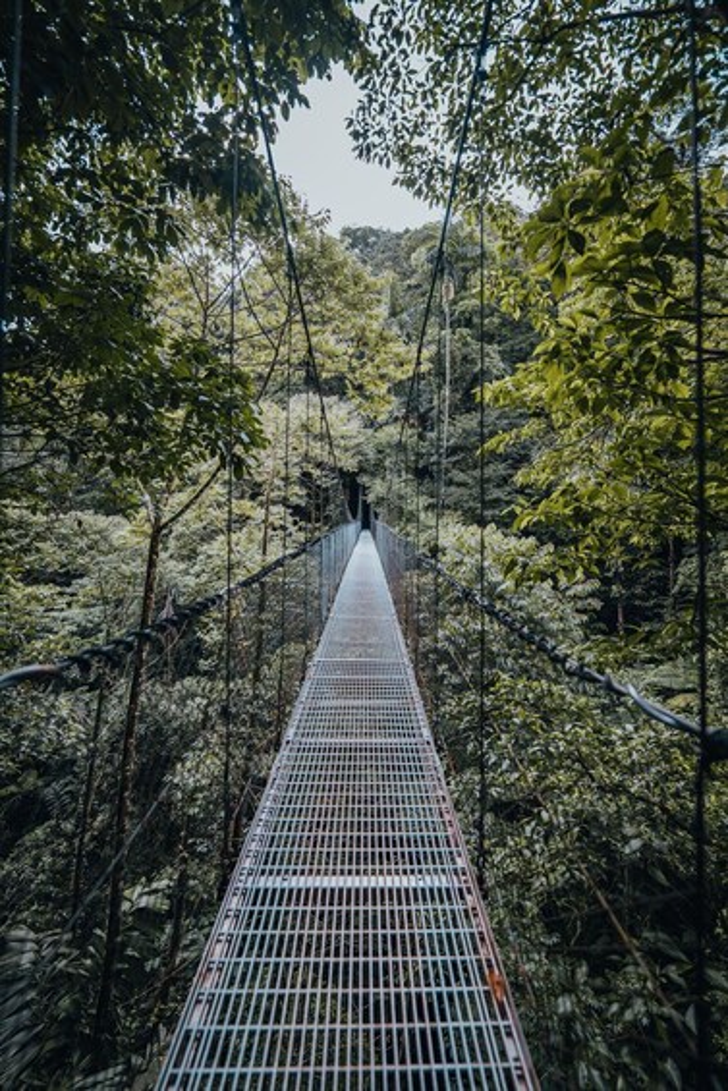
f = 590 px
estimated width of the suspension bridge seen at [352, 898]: 0.94 meters
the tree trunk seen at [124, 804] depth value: 4.22 meters
